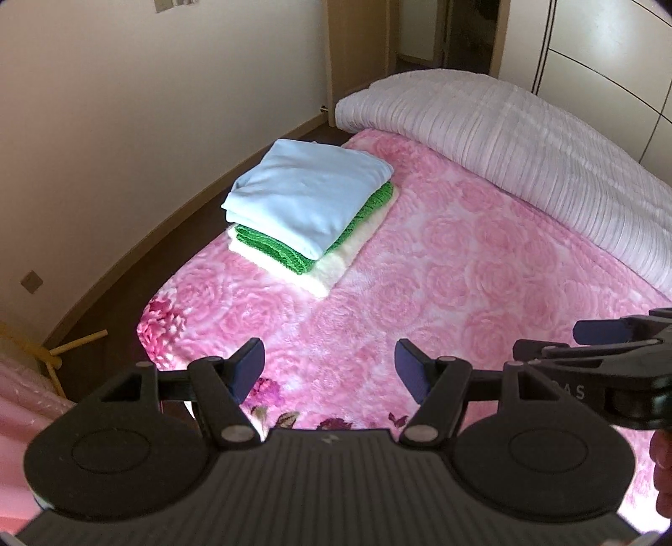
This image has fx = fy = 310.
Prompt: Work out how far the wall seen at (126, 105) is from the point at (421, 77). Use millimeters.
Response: 1136 millimeters

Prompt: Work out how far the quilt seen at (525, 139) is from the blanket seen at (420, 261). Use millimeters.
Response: 492 millimeters

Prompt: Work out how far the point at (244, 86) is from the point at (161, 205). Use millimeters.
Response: 736 millimeters

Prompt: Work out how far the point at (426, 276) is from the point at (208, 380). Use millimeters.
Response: 542 millimeters

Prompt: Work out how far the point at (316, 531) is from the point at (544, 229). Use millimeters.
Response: 819 millimeters

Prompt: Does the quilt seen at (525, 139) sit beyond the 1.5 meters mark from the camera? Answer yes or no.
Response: no

